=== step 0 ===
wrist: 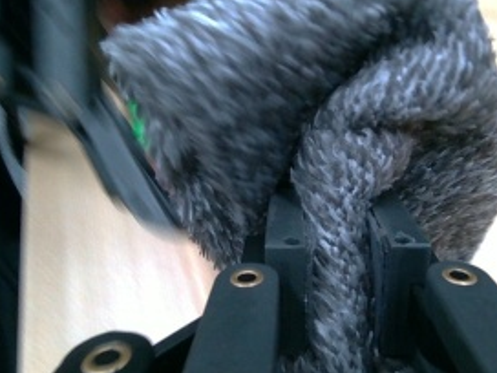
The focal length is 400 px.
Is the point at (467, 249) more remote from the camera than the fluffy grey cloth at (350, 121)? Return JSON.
{"result": true}
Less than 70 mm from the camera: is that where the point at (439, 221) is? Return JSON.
{"result": false}
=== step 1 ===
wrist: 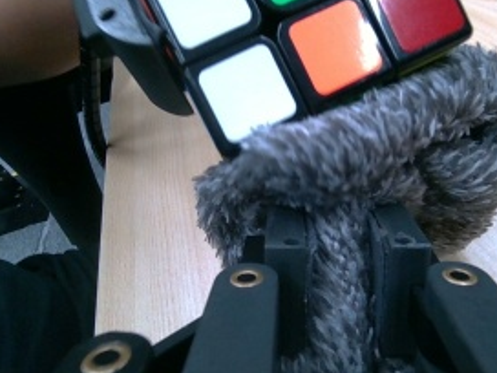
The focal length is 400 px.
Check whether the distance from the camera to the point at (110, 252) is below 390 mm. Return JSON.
{"result": true}
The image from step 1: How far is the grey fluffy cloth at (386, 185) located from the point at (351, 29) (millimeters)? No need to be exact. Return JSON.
{"result_mm": 35}
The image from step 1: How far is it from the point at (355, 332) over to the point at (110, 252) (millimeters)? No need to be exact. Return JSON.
{"result_mm": 197}
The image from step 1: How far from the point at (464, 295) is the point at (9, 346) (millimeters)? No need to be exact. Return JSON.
{"result_mm": 251}
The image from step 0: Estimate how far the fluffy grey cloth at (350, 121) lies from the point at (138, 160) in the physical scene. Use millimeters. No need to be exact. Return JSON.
{"result_mm": 57}
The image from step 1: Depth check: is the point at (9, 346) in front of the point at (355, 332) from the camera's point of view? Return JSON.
{"result": false}
